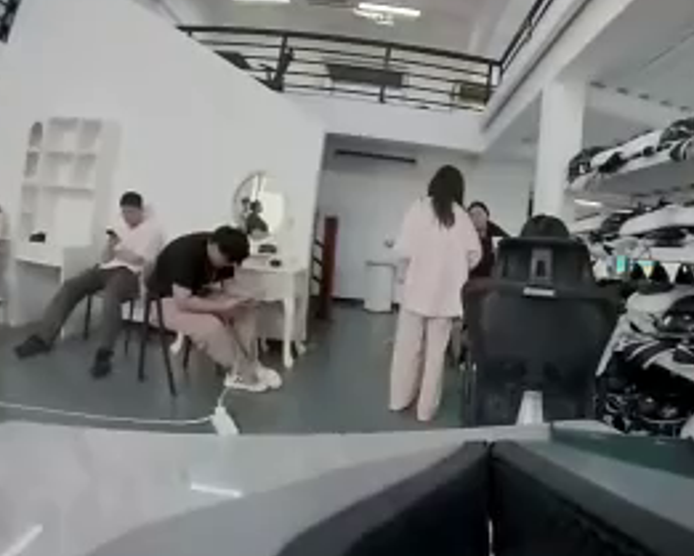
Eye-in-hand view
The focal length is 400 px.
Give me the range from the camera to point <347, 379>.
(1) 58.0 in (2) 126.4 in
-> (2) 126.4 in
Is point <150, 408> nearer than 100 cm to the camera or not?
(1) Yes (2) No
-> (2) No
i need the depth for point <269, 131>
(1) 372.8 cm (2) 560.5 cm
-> (1) 372.8 cm
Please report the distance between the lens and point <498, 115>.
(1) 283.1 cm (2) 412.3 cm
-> (2) 412.3 cm
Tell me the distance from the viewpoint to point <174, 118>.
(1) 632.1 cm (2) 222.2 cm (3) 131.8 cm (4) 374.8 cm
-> (4) 374.8 cm
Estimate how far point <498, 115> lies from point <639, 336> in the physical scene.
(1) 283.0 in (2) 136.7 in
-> (2) 136.7 in
